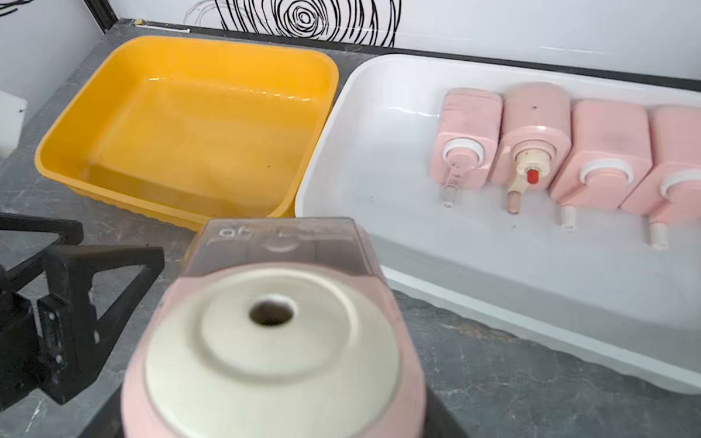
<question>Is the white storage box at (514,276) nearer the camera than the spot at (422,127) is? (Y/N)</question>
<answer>Y.</answer>
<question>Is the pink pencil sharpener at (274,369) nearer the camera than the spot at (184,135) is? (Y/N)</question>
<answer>Y.</answer>
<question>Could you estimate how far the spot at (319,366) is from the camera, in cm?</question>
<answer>6.9</answer>
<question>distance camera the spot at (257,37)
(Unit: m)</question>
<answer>0.640</answer>
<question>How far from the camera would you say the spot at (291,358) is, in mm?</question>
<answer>69</answer>
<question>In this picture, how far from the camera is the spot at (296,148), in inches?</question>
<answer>19.1</answer>
